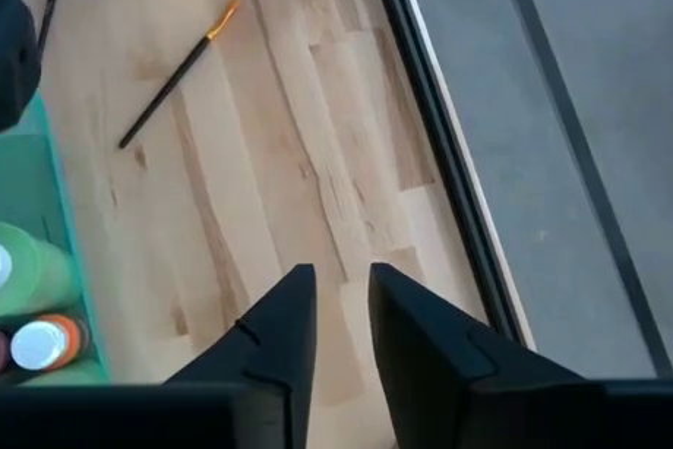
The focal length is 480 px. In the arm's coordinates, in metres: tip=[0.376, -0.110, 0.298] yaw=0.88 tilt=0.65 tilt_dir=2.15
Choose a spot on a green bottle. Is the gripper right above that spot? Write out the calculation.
Green bottle: at (3, 275)
Going straight down, the gripper lands at: (240, 320)
Offset right in the image ≈ -0.128 m
Offset up in the image ≈ 0.015 m
Image right, in the arm's axes = (cos(yaw), sin(yaw)) = (cos(0.88), sin(0.88)) = (0.637, 0.771)
Image up, in the arm's axes = (-sin(yaw), cos(yaw)) = (-0.771, 0.637)
Move = offset right × image right + offset up × image up = -0.128 × (0.637, 0.771) + 0.015 × (-0.771, 0.637) = (-0.093, -0.089) m
Goal = tip + move = (0.376, -0.110) + (-0.093, -0.089) = (0.283, -0.199) m
Distance to move = √((-0.093)² + (-0.089)²) = 0.129 m
Lined up (within 0.02 m)? 0.129 ≥ 0.02, so no
